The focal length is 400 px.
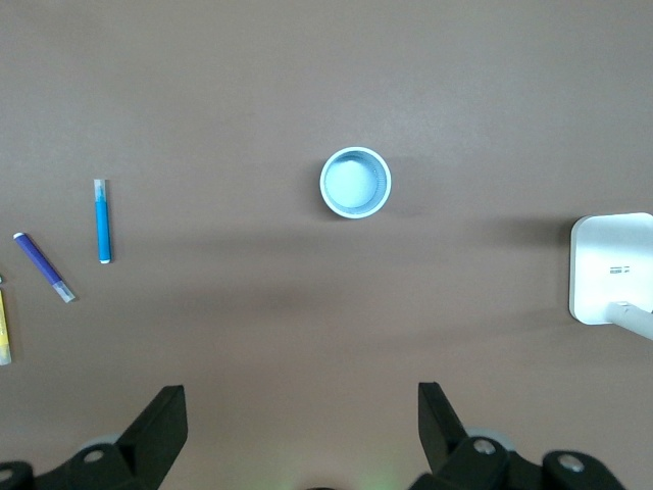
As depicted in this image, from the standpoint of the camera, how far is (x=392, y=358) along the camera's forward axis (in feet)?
2.101

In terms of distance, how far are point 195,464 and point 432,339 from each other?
46.8cm

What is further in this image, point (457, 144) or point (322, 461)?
point (322, 461)

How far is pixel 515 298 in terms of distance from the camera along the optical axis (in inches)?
24.22

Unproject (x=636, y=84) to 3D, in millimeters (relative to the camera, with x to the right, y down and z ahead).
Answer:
(435, -230, 554)

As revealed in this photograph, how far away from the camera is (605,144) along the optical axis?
1.869ft

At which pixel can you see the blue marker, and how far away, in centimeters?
(103, 221), 60.8 centimeters

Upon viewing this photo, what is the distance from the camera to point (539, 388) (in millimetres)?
640

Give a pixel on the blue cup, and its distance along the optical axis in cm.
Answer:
[356, 183], 58.0 cm

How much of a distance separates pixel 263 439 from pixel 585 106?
0.726 meters

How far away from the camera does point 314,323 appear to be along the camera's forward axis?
63.5 cm

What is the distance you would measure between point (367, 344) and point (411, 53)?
44.3 cm

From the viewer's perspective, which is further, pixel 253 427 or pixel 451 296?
pixel 253 427

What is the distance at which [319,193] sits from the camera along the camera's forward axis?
0.599 metres

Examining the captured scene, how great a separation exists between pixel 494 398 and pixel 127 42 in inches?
31.18

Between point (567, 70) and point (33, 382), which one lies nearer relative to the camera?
point (567, 70)

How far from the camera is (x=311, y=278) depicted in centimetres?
62.2

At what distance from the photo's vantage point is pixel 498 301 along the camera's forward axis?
61.7 cm

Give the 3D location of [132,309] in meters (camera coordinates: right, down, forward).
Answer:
(-0.322, 0.103, 0.643)
